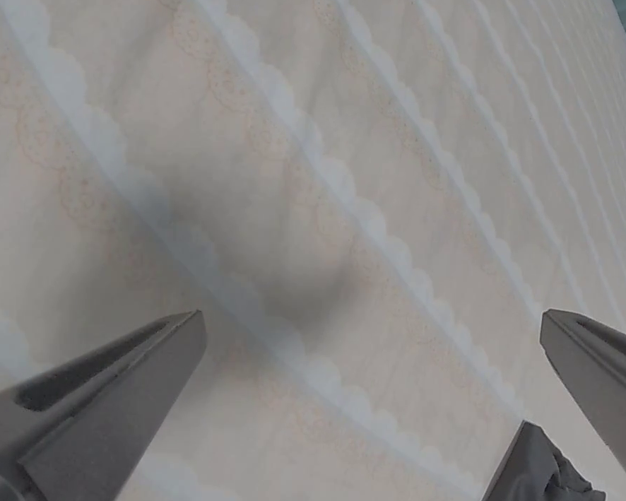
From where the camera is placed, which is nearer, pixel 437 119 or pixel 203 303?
pixel 203 303

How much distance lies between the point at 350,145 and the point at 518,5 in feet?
1.029

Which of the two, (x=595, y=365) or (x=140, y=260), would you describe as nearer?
(x=595, y=365)

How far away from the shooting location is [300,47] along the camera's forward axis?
16.9 centimetres

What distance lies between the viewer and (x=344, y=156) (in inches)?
7.34

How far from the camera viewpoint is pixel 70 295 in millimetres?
128

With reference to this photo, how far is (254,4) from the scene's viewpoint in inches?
6.04

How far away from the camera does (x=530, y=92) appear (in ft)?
0.979

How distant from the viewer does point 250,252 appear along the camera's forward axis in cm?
16.4

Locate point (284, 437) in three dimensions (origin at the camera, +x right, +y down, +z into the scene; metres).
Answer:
(-0.015, 0.089, 0.175)

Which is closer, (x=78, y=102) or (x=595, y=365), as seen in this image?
(x=595, y=365)

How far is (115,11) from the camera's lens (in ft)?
0.400

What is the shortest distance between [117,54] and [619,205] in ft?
2.191

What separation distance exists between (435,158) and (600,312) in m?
0.368

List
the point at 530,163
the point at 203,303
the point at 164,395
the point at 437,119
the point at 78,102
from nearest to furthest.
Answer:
the point at 164,395, the point at 78,102, the point at 203,303, the point at 437,119, the point at 530,163

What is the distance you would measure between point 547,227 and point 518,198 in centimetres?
6.4

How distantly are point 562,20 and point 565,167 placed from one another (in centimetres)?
25.2

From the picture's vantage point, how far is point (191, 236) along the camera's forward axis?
0.496 ft

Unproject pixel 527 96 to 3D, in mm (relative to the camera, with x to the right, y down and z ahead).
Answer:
(209, -141, 295)

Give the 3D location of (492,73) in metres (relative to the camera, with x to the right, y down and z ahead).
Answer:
(0.152, -0.145, 0.261)

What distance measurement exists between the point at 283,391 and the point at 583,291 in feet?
1.215

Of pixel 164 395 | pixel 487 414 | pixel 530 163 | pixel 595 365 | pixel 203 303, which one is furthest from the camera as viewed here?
pixel 530 163

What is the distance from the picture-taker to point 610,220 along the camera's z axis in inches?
16.96
